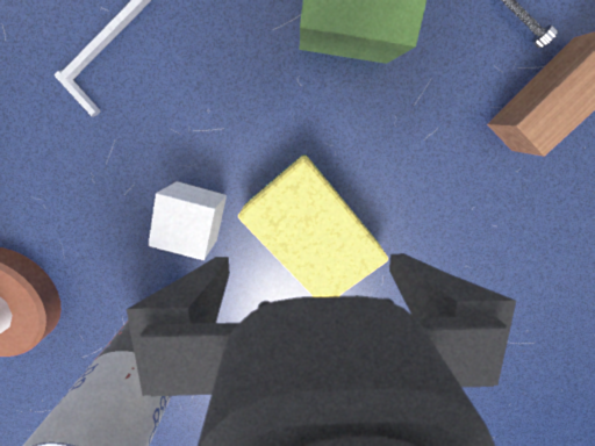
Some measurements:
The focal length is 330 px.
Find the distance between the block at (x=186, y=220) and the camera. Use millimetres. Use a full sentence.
Relative to the camera, the block at (x=186, y=220) sits at a depth of 206 mm.
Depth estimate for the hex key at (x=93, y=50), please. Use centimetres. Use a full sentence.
The hex key at (x=93, y=50) lies at roughly 20.4 cm from the camera.
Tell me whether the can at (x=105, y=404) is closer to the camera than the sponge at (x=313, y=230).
yes
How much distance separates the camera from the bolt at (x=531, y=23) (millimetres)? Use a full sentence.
In this image, the depth of the bolt at (x=531, y=23) is roughly 196 mm.
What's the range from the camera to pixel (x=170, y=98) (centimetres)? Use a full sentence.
From the lens, pixel (x=170, y=98) is about 21.8 cm away.
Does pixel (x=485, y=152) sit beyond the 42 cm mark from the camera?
no
